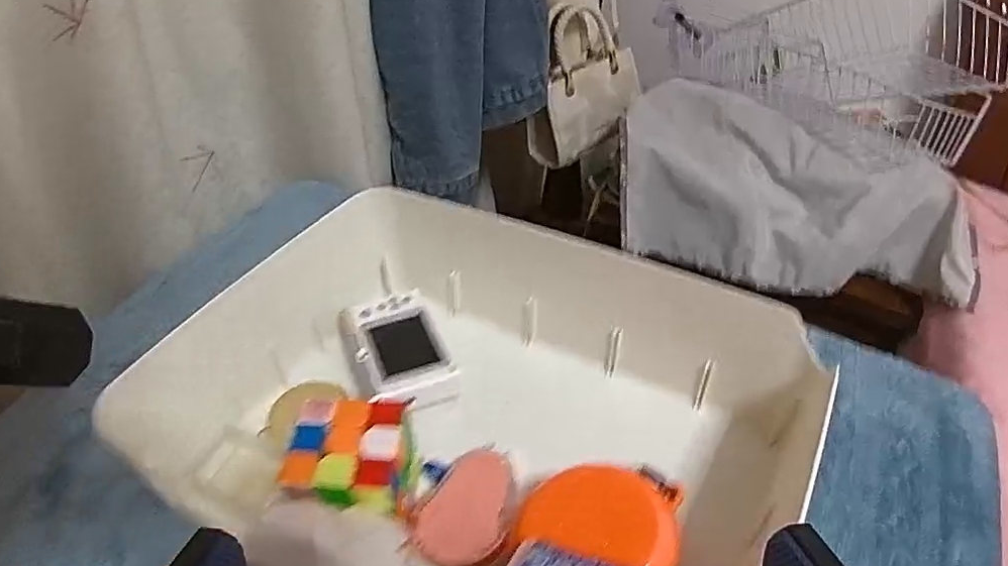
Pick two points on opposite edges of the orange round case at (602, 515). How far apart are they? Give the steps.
Actual size: about 7.3 cm
Edges: (523, 497), (681, 534)
Apparent size = sqrt((681 - 523)^2 + (534 - 497)^2) = 162 px
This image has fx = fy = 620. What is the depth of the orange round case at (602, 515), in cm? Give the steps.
Depth = focal length * actual size / apparent size = 620 * 7.3 / 162 = 27.9 cm
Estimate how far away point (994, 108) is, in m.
0.74
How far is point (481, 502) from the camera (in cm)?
30.4
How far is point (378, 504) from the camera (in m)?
0.27
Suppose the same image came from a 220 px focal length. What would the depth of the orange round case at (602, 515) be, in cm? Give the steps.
Depth = focal length * actual size / apparent size = 220 * 7.3 / 162 = 9.9 cm
